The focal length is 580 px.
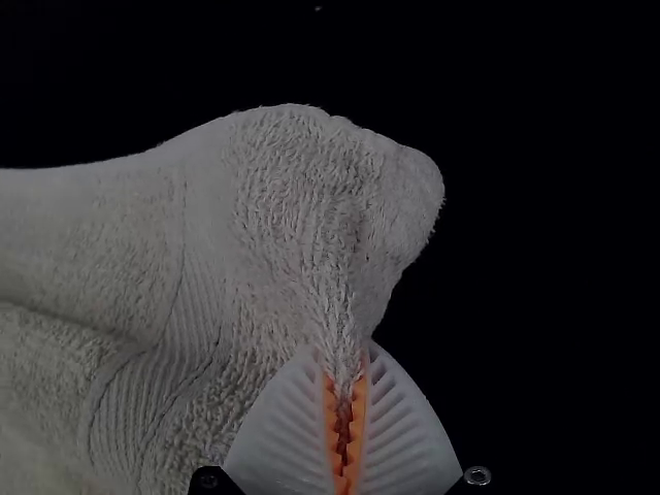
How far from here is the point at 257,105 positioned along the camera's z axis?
0.734 ft
